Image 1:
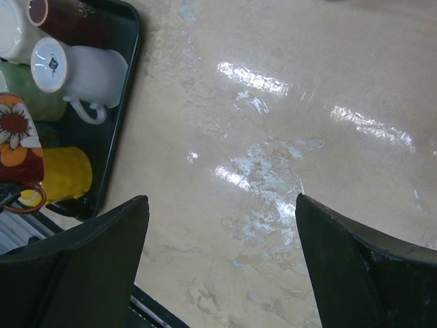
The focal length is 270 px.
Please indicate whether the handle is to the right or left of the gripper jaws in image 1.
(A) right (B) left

B

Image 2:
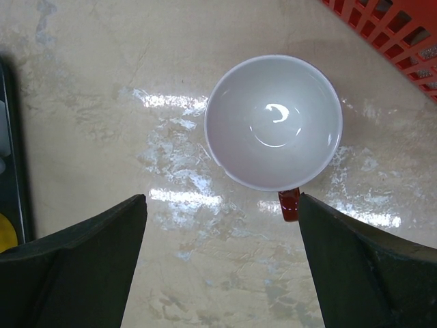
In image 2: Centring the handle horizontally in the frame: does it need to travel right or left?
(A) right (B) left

B

